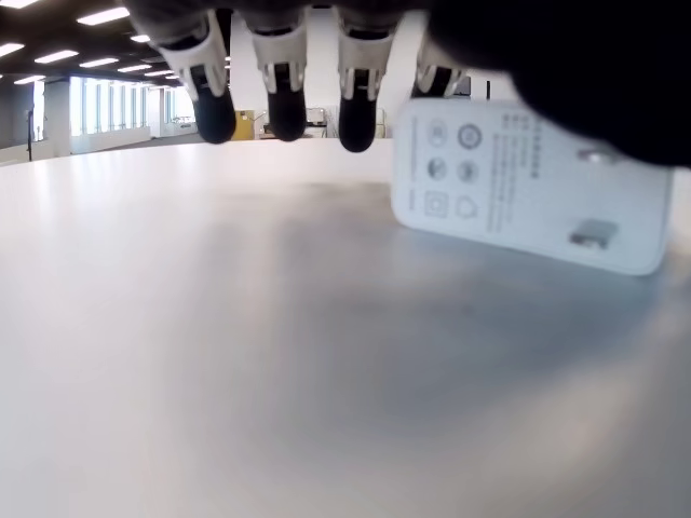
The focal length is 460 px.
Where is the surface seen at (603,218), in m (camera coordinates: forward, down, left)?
(0.069, -0.007, -0.046)

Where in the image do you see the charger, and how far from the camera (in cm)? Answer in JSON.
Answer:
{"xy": [530, 182], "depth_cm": 7.7}

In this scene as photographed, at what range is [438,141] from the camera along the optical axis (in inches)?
3.48

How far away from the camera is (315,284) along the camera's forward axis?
67mm

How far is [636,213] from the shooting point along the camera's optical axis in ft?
0.211

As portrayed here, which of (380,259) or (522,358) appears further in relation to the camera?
(380,259)

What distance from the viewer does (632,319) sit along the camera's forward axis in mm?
51

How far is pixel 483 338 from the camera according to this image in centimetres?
5.0

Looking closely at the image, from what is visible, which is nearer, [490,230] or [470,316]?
[470,316]

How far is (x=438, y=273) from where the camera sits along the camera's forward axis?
0.071 meters

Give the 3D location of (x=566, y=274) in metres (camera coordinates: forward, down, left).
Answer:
(0.069, 0.003, -0.038)

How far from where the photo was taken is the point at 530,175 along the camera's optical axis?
3.03 inches

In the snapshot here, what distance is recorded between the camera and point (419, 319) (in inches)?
2.18

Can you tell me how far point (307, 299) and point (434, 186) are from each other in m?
0.043

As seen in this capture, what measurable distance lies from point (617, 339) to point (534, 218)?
3.6cm

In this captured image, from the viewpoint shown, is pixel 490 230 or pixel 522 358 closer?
pixel 522 358

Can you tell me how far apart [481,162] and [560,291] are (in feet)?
0.106

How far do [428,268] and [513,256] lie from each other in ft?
0.060
